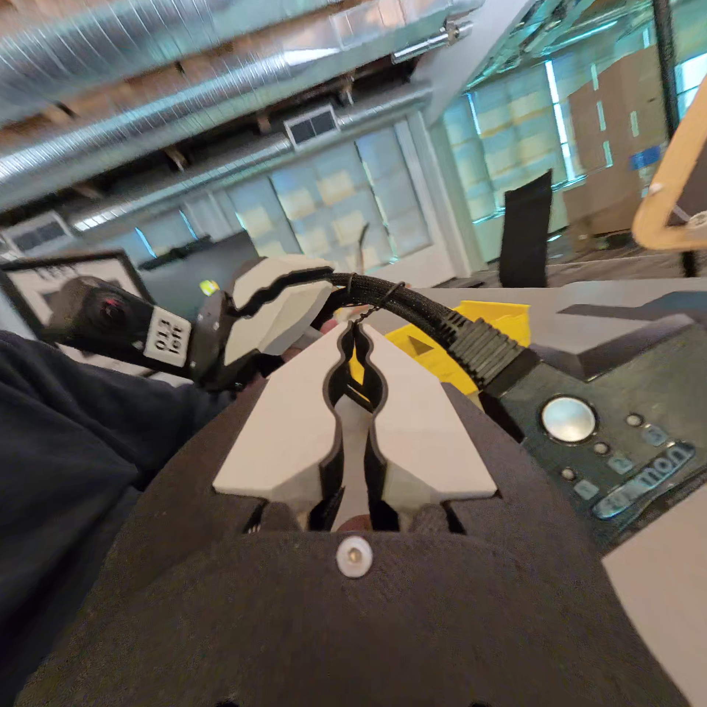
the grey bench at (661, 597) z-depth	7.3 inches
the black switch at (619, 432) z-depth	3.8 inches
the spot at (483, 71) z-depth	161.0 inches
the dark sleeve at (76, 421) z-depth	11.1 inches
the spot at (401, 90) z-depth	163.1 inches
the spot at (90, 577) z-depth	8.2 inches
